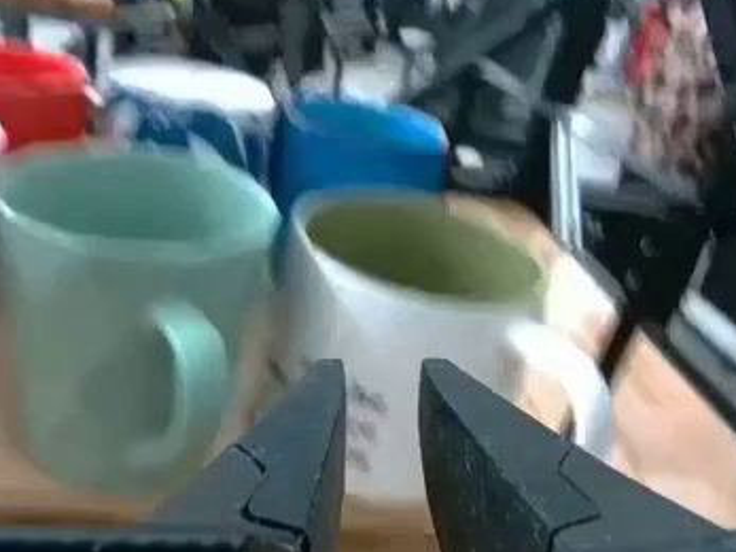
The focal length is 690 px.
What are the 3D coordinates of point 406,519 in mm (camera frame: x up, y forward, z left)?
(-89, 253, -14)

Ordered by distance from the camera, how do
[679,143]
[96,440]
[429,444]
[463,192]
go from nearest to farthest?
1. [429,444]
2. [96,440]
3. [463,192]
4. [679,143]

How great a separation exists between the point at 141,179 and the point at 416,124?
0.169 meters

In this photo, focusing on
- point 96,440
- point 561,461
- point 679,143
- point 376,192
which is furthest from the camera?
point 679,143

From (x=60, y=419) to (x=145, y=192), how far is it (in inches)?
3.50

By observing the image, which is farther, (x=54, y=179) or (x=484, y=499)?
(x=54, y=179)

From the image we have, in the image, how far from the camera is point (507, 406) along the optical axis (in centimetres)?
8.7

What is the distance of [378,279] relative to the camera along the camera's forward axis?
0.978ft

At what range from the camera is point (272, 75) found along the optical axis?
1.624 feet

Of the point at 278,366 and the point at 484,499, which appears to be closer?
the point at 484,499

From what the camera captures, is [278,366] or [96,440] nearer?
[96,440]

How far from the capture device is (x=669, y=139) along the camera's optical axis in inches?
136.93

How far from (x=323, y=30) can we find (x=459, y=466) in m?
0.470

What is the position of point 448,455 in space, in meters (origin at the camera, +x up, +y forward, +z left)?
(-0.022, 0.086, -0.010)

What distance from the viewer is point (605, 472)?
7.0 cm

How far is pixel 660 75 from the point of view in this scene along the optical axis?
12.067ft

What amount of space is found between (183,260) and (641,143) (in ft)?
12.809

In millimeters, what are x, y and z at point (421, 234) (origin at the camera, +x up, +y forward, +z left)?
(18, 297, -22)

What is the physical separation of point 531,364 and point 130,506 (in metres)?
0.143

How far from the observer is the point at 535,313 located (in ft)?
0.765

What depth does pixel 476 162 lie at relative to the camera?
82.5 centimetres

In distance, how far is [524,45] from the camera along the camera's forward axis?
0.744 m

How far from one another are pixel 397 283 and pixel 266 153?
9.7 centimetres
